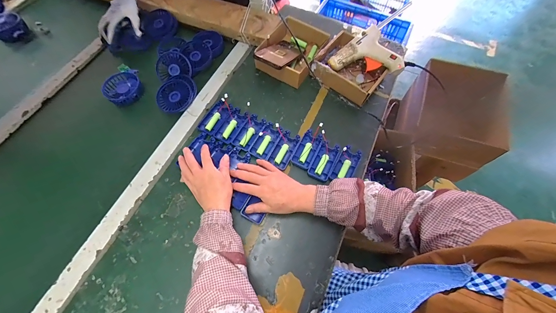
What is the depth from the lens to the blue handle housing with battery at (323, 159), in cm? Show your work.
Edge pixels: (336, 144), (318, 181)
True span across the line of sight ~ 8.8 cm
Span in pixels = sqrt((336 - 318)**2 + (181 - 144)**2) = 41 px
Focal length ~ 240 px
Depth = focal length * true span / span in pixels = 240 * 8.8 / 41 = 51.5 cm
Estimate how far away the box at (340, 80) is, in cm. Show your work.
Edge pixels: (324, 47), (372, 93)
True span across the line of sight ~ 17.1 cm
Span in pixels = sqrt((372 - 324)**2 + (93 - 47)**2) = 66 px
Depth = focal length * true span / span in pixels = 240 * 17.1 / 66 = 62.2 cm
